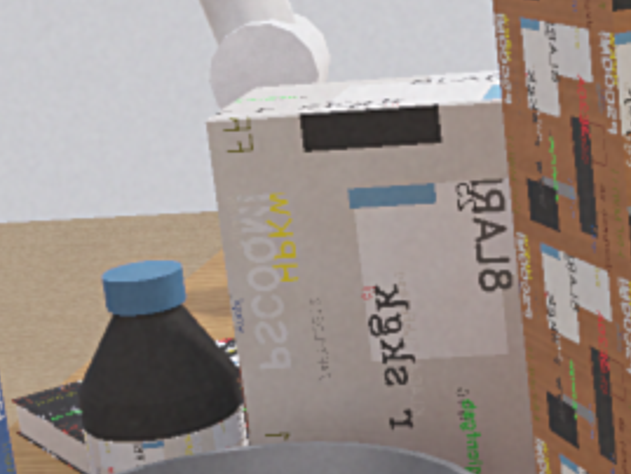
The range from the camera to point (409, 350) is 58.7 centimetres.
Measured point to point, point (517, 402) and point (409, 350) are 4.1 centimetres apart.
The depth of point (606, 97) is 34.5 centimetres.
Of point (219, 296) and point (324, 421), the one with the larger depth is point (219, 296).
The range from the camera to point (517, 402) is 58.3 centimetres.
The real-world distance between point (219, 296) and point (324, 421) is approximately 56.2 centimetres.
